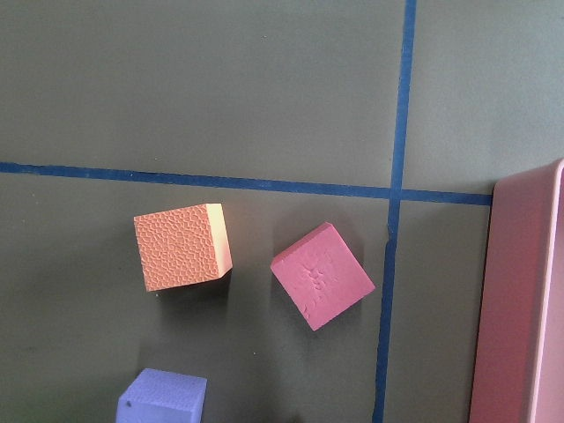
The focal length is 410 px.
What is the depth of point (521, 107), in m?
0.370
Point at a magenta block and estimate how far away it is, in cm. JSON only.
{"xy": [318, 270], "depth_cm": 32.0}
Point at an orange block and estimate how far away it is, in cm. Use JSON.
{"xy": [182, 242], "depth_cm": 31.9}
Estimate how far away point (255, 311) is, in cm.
38.0
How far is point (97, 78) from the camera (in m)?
0.378
